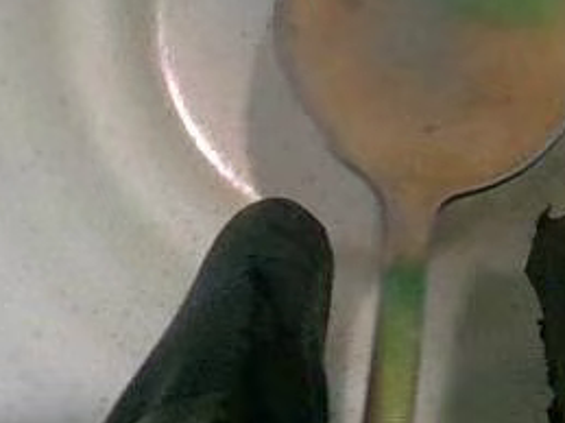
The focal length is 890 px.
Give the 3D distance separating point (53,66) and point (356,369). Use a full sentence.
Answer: The real-world distance between point (53,66) and point (356,369) is approximately 2.2 in.
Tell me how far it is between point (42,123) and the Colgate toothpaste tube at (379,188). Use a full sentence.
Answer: I can't spot any Colgate toothpaste tube.
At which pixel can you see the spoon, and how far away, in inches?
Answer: (435,11), 4.5 in
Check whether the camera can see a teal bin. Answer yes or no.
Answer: No.
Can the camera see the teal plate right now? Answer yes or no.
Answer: No.
